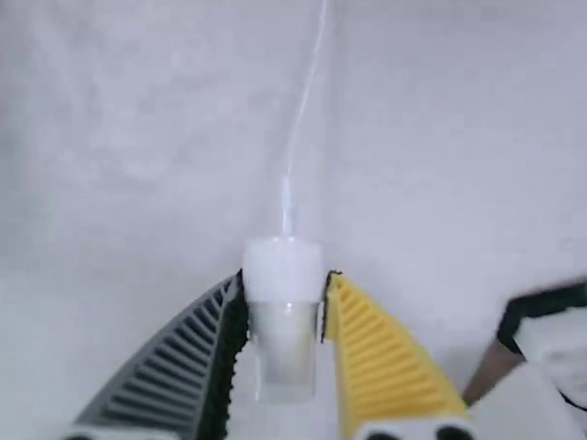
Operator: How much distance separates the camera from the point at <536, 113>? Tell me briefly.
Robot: Depth: 15.7 cm.
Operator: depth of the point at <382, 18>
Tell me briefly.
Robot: About 14.1 cm from the camera.
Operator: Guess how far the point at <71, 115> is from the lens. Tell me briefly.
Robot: Roughly 15.5 cm.
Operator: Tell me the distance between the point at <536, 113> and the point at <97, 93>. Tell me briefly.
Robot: Estimated: 15.5 cm.
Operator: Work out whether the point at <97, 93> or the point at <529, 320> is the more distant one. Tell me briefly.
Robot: My answer is the point at <529, 320>.
